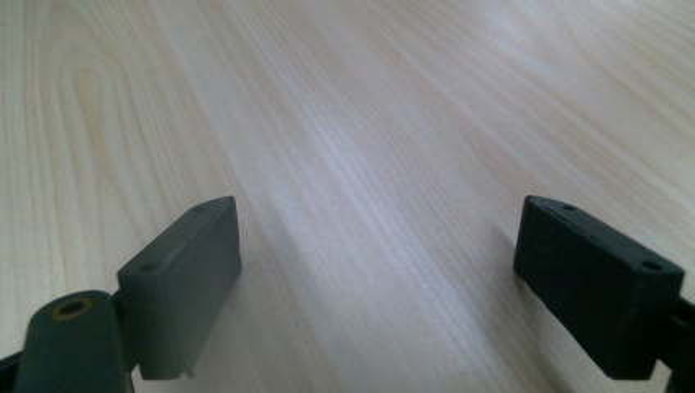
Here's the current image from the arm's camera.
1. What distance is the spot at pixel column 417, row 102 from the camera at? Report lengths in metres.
0.133
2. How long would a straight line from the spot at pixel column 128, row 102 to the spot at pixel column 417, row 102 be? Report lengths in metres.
0.109
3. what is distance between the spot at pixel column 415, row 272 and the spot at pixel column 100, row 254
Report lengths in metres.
0.093
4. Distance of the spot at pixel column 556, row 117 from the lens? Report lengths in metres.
0.129
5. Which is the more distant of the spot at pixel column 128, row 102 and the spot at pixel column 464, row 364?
spot at pixel column 128, row 102
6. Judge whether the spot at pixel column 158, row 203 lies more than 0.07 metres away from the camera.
yes
